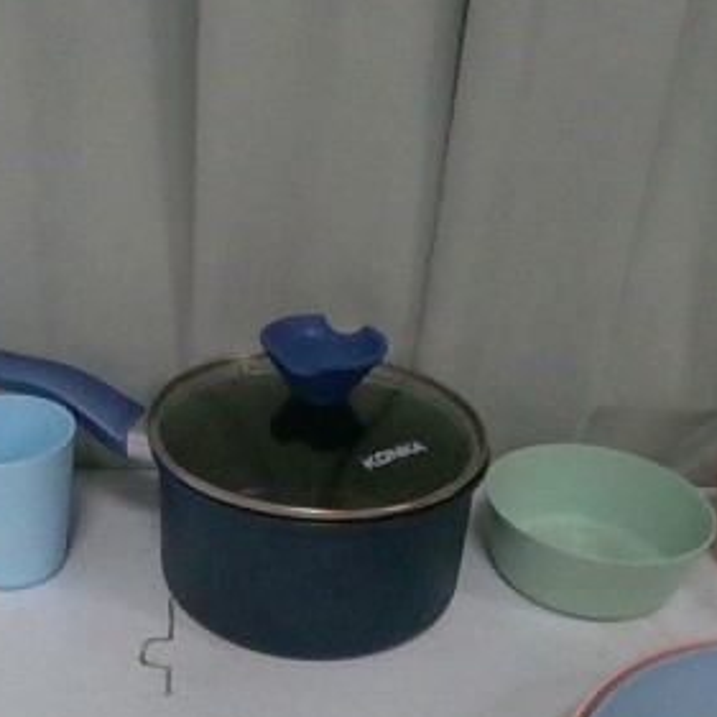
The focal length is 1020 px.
- Given a 23 centimeters finger opening, is the small green bowl located at [598, 532] narrow enough? Answer in JSON.
- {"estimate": true}
- Which direction, right or left, gets the blue cup over to the small green bowl located at [598, 532]? Answer in JSON.
- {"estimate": "right"}
- how far and which way, in camera directions (left/right, up/down, forward/back), is the small green bowl located at [598, 532] from the saucepan located at [325, 529]? In centimetres, please. Use signs: + is right and down and forward. Answer in JSON.
- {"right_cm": 17.6, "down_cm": 0.8, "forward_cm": 14.3}
